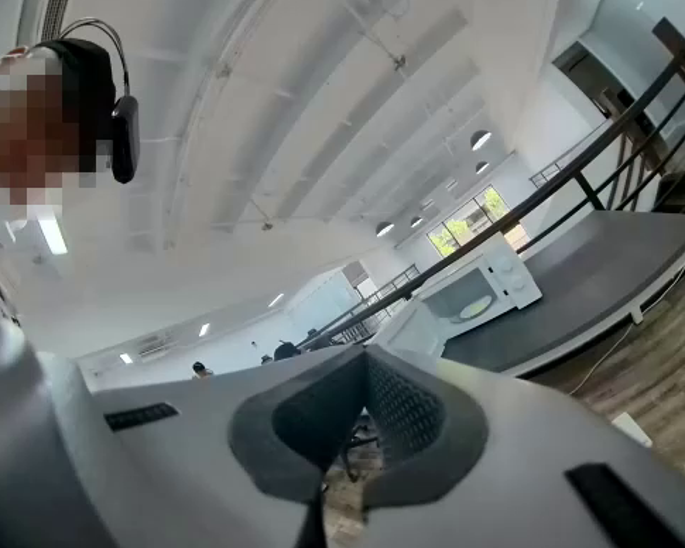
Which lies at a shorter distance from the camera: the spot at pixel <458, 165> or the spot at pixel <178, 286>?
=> the spot at pixel <178, 286>
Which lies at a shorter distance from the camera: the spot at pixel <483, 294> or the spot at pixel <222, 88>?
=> the spot at pixel <483, 294>
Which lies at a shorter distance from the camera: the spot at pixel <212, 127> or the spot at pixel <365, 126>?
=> the spot at pixel <212, 127>
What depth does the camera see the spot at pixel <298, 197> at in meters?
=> roughly 4.78 m
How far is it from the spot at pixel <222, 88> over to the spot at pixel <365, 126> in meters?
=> roughly 2.65 m
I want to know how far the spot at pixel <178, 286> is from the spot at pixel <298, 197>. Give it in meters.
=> roughly 3.12 m
